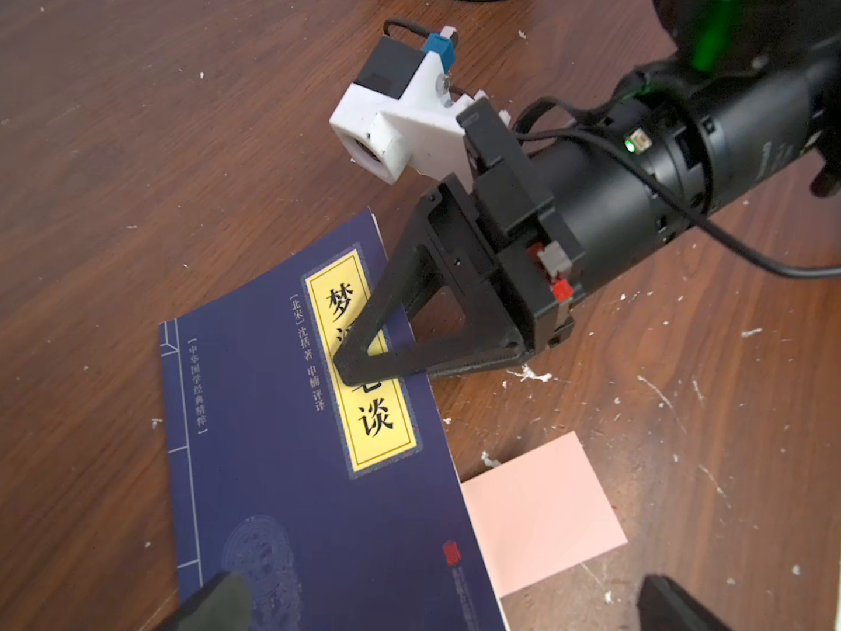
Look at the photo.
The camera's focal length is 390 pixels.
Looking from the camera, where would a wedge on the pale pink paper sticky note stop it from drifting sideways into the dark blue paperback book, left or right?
Left.
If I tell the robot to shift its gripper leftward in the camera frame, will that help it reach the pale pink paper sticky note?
No.
